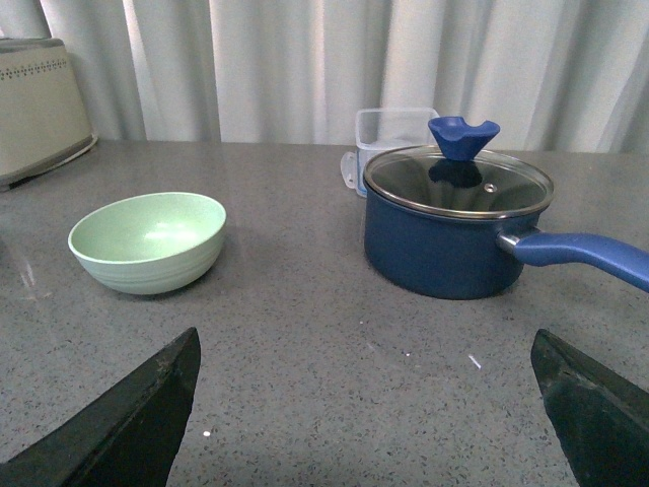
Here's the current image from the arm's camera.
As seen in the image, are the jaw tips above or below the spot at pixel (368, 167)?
below
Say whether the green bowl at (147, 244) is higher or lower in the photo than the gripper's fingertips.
higher
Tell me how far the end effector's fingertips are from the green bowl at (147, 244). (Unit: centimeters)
roughly 37.7 cm
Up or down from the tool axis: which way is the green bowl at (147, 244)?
down
